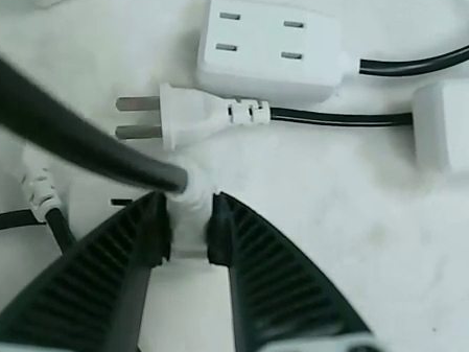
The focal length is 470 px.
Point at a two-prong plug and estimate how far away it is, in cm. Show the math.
Location: (193, 114)
Endpoints: (187, 144), (197, 90)
Size in pixels = sqrt((197 - 187)^2 + (144 - 90)^2) = 55 px
Actual size: about 2.0 cm
Distance from the camera = focal length * actual size / size in pixels = 470 * 2.0 / 55 = 17.1 cm
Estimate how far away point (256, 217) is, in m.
0.12
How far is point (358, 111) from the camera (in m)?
0.17
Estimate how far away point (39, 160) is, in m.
0.17
